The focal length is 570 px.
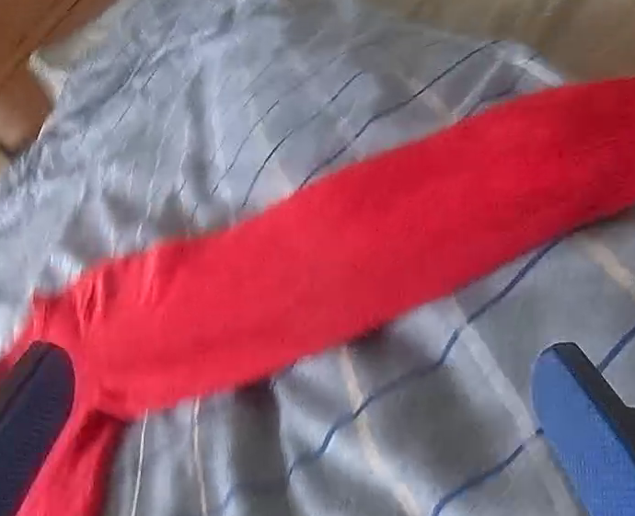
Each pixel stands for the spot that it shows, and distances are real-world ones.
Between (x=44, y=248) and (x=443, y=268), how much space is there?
667 millimetres

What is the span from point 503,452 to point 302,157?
21.2 cm

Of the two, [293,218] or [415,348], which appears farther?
[293,218]

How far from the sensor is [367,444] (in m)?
0.18

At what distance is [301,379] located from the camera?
218mm

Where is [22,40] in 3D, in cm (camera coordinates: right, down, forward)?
(-96.5, -68.3, 156.9)

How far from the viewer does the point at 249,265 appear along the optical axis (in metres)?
0.28

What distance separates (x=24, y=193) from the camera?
4.026ft

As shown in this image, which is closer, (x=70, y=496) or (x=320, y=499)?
(x=320, y=499)

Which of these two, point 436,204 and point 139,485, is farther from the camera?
point 139,485

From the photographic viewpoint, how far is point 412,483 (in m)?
0.16

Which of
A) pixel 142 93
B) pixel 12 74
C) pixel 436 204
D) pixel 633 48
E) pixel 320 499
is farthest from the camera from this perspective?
pixel 12 74

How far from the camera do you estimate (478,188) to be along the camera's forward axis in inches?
7.81

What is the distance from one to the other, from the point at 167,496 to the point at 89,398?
11.4 cm

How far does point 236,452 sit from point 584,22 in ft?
0.94

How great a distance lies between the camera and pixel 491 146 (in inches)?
8.05

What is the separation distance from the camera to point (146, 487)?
244mm

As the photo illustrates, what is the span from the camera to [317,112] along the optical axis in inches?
12.99

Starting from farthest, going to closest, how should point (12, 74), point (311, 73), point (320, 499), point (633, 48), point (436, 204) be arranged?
point (12, 74) → point (311, 73) → point (633, 48) → point (436, 204) → point (320, 499)

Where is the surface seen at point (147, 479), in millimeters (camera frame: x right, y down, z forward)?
(-79, 107, 246)

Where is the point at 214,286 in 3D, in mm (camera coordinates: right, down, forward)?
(-53, 15, 293)

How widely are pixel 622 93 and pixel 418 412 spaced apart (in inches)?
5.19

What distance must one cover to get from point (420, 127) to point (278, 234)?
0.09 meters
